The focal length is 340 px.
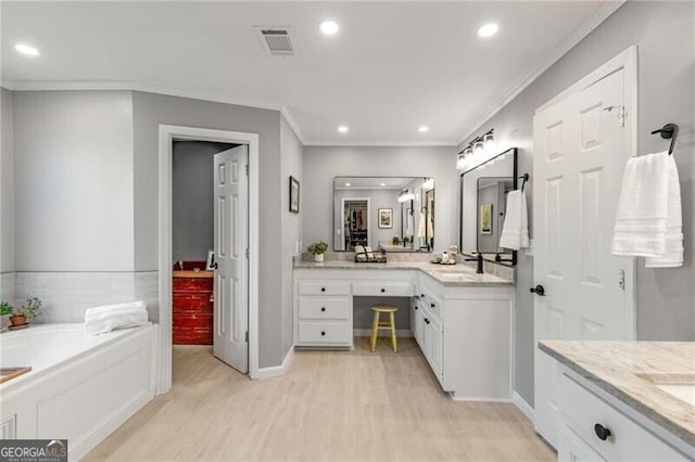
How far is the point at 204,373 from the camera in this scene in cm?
314

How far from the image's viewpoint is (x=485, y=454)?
200 centimetres

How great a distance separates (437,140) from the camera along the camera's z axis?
4.23 meters

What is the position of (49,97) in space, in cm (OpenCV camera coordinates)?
(-237, -107, 267)

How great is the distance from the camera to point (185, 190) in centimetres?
418

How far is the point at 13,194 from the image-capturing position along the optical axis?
266 centimetres

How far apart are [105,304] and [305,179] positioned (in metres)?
2.51

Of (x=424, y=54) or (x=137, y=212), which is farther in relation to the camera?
(x=137, y=212)

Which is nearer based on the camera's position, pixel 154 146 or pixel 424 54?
pixel 424 54

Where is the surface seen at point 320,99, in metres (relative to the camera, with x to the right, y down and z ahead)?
(-0.24, -1.17, 2.97)

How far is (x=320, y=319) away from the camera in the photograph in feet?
12.2

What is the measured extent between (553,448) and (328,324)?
2.24 m

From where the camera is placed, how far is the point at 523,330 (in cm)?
247

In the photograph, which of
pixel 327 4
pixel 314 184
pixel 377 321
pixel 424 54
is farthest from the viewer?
pixel 314 184

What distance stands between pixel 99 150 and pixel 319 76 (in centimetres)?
185

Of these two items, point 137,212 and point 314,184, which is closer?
point 137,212

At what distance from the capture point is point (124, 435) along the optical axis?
86.3 inches

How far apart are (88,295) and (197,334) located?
146 cm

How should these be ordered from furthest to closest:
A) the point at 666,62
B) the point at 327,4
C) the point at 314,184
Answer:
the point at 314,184
the point at 327,4
the point at 666,62

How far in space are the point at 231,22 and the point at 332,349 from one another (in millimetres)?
3173

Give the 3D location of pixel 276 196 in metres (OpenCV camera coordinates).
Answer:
(-0.67, -0.32, 3.14)

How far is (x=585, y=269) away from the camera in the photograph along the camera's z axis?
1.84 metres

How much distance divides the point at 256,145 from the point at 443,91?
5.55 ft
